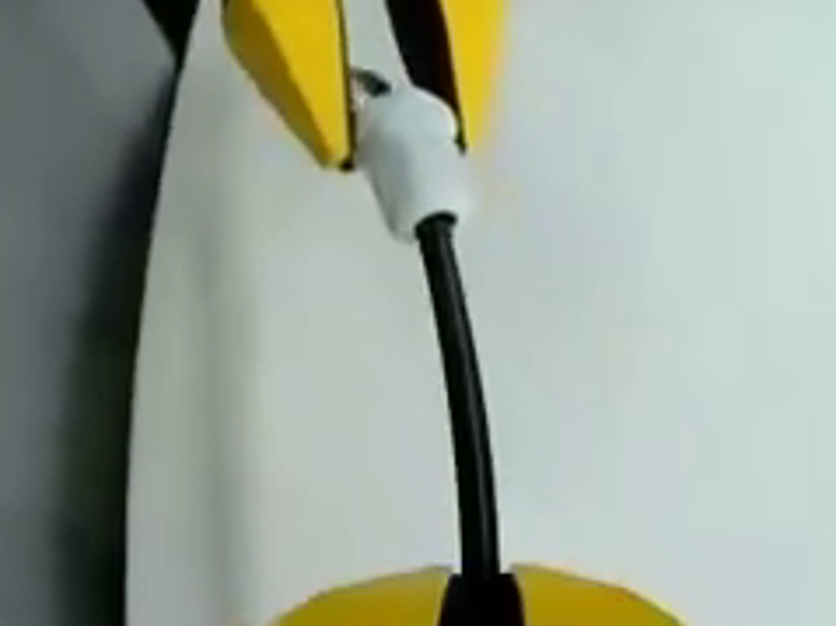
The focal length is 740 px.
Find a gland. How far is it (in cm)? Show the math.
Pixel: (400, 155)
Edge pixels: (363, 174), (453, 144)
Size in the image = √((453 − 363)² + (174 − 144)²) = 95 px
True size ≈ 1.9 cm
Distance from the camera = focal length × true size / size in the image = 740 × 1.9 / 95 = 14.8 cm
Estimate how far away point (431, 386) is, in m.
0.281
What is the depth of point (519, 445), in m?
0.267
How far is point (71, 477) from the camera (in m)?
0.233
